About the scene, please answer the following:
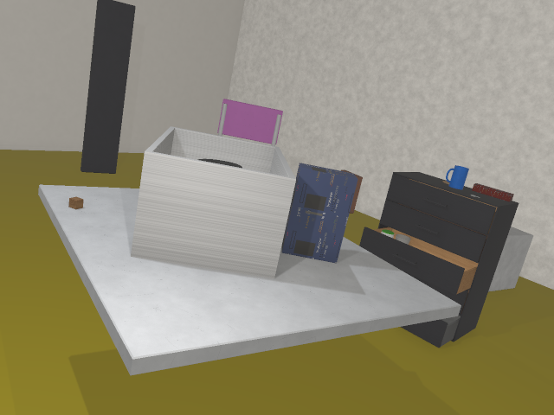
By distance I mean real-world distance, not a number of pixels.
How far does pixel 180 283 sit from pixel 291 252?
346 mm

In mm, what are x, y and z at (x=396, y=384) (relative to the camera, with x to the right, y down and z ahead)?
(479, 712, 1964)

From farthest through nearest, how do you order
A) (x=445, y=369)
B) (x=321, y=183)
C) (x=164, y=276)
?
(x=445, y=369)
(x=321, y=183)
(x=164, y=276)

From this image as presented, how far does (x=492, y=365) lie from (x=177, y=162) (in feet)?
6.464

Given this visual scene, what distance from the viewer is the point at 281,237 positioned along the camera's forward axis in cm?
101.0

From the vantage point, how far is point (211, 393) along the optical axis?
1.679 metres

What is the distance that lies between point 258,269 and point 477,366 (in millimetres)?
1660

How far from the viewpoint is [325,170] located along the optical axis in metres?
1.159

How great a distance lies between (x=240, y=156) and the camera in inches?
53.00

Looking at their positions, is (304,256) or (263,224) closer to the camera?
(263,224)

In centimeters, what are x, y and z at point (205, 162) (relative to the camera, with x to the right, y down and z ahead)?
(-13.9, -8.7, 95.4)

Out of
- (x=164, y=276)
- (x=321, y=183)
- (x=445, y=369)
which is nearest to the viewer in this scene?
(x=164, y=276)

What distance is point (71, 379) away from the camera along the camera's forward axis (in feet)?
5.260

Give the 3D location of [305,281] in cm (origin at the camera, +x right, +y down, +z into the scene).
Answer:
(6.1, 16.0, 105.5)

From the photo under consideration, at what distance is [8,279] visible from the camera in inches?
83.99

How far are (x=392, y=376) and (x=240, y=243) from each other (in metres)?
1.307

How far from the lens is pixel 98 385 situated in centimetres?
160.6

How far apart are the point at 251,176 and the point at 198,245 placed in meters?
0.181

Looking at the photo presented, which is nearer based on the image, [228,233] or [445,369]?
[228,233]

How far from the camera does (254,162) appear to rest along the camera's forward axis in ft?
4.444

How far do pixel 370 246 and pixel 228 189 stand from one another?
1672mm

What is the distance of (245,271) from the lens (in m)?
1.025

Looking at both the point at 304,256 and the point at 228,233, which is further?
the point at 304,256
